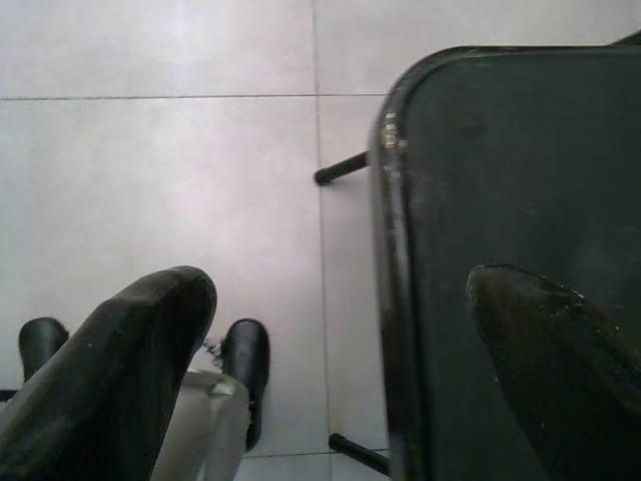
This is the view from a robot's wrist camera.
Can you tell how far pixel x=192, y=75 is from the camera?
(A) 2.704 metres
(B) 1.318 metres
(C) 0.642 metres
C
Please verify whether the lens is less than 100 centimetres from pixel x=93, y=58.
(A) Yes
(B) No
A
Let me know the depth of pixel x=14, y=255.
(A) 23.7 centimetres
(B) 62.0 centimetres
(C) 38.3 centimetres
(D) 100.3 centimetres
B
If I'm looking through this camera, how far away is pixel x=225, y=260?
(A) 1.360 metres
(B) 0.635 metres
B
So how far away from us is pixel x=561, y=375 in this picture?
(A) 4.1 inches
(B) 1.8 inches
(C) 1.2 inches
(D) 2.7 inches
D
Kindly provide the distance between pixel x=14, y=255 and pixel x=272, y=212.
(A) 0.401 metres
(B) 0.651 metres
A
